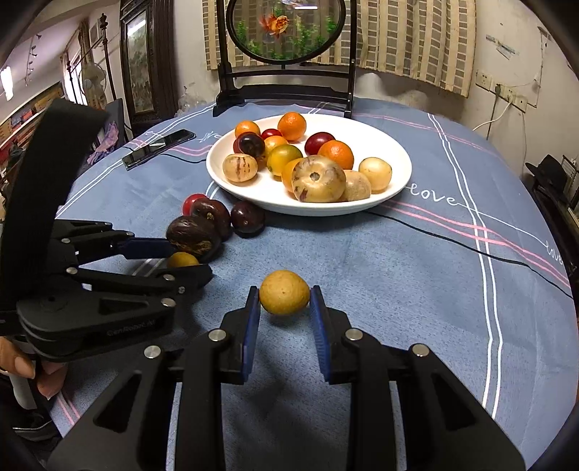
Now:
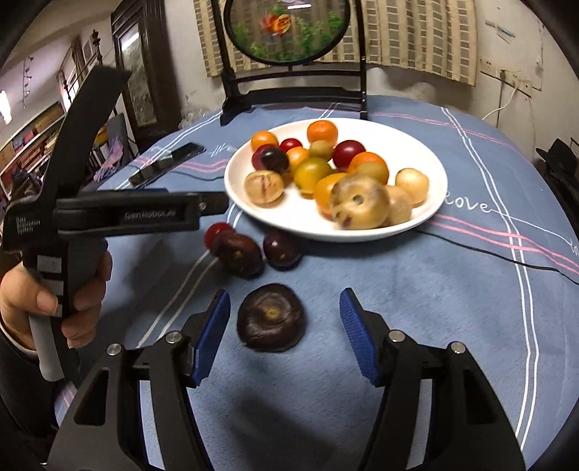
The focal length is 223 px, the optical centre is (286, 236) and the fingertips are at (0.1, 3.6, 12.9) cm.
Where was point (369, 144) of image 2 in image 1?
[345, 139]
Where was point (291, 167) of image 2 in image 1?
[266, 152]
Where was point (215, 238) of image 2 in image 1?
[192, 204]
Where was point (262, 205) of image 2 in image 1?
[237, 183]
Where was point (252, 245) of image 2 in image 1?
[221, 209]
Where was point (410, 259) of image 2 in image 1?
[365, 237]
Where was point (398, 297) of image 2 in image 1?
[348, 267]
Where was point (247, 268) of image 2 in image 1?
[216, 233]
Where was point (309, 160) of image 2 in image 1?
[282, 146]
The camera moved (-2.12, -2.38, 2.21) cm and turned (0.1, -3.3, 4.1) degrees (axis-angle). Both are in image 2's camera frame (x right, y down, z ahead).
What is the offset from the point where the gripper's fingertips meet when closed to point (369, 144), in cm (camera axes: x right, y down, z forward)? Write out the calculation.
Same point in image 1: (345, 139)
Lens distortion: too large to triangulate
Depth by eye ~ 28.9 cm
Right of the camera ~ 12.1 cm
Down from the camera ~ -13.4 cm
Offset = (right, down, depth) - fingertips = (12.1, -13.4, 28.9) - (0.1, 3.6, 12.9) = (12.0, -17.0, 16.0) cm
If I closed now, would that point be between the fingertips? no
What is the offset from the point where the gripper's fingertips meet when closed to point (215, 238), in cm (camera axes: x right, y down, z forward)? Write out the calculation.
Same point in image 1: (192, 204)
Lens distortion: too large to triangulate
Depth by eye ~ 17.0 cm
Right of the camera ~ -5.6 cm
Down from the camera ~ 0.2 cm
Offset = (right, down, depth) - fingertips = (-5.6, 0.2, 17.0) - (0.1, 3.6, 12.9) = (-5.7, -3.4, 4.1) cm
If I closed now, would that point be between the fingertips? no
